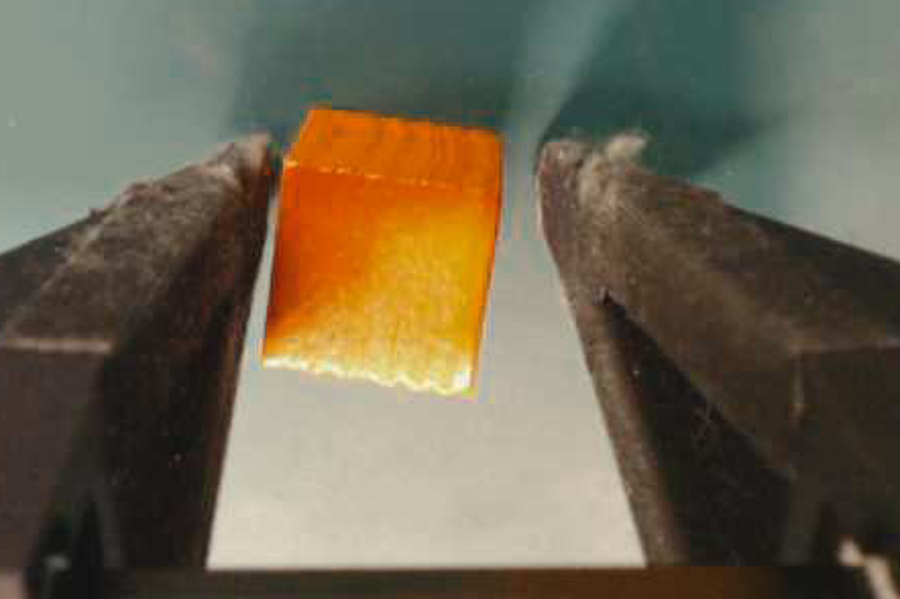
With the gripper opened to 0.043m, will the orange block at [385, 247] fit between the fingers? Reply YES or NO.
YES
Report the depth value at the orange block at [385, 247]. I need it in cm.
14.7cm
